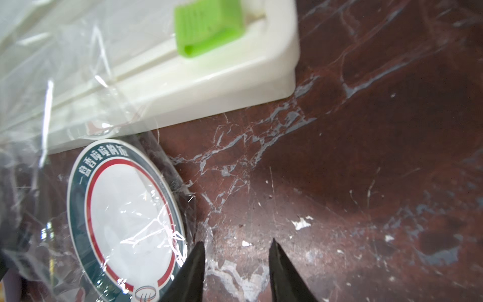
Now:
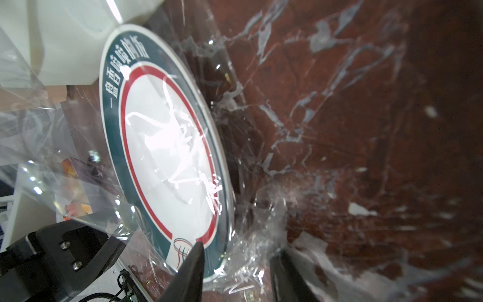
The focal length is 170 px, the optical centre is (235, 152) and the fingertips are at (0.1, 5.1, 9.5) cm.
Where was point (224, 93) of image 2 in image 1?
[181, 184]
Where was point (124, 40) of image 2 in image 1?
[109, 145]
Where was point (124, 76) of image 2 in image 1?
[101, 162]
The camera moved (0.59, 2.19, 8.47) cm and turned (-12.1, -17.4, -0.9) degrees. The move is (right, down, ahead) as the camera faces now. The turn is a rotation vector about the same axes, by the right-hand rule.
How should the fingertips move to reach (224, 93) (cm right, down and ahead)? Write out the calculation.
In image 1: (181, 184)
Lens distortion: small, but non-square pixels can throw off triangulation
Estimated depth ~ 9.2 cm
Right of the camera ~ -0.6 cm
Down from the camera ~ -3.0 cm
Offset = (right, down, depth) - fingertips = (-0.6, -3.0, 9.2) - (0.1, 5.1, 9.5) = (-0.7, -8.1, -0.3) cm
If I closed now, would that point be between the fingertips? no
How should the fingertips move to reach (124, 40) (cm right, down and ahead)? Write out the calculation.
In image 1: (109, 145)
Lens distortion: small, but non-square pixels can throw off triangulation
Estimated depth ~ 11.2 cm
Right of the camera ~ -7.4 cm
Down from the camera ~ -6.9 cm
Offset = (right, down, depth) - fingertips = (-7.4, -6.9, 11.2) - (0.1, 5.1, 9.5) = (-7.5, -12.0, 1.7) cm
If I closed now, would that point be between the fingertips? no
